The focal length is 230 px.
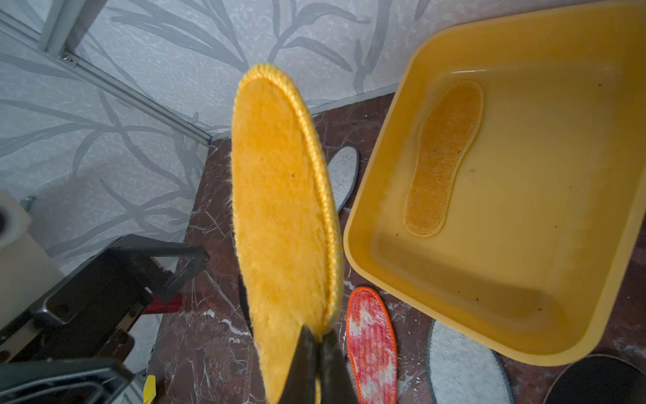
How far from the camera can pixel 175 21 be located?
0.423 meters

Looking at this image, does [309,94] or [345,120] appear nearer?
[345,120]

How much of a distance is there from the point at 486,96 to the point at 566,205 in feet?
0.561

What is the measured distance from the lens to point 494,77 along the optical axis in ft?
1.100

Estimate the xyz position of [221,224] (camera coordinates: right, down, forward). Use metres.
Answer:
(-0.257, 0.055, 0.623)

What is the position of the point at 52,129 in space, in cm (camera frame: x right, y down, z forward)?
(-62.5, -16.5, 54.1)

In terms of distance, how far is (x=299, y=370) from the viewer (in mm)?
69

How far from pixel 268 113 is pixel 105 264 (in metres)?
0.190

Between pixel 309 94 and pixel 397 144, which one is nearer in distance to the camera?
pixel 397 144

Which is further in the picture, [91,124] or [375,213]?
[91,124]

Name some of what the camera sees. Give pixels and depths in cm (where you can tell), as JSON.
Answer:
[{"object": "storage box", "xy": [392, 175], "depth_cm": 37.3}, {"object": "yellow insole", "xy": [280, 210]}]

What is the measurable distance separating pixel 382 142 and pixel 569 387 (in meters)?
0.318

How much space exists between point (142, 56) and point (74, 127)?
254 millimetres

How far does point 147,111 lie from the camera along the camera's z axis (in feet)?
2.237

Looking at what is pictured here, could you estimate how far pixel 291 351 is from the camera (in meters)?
0.096

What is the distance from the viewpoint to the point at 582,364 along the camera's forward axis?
8.88 inches

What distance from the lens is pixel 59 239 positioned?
1.813ft

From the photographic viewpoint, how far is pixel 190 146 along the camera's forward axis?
0.796 meters
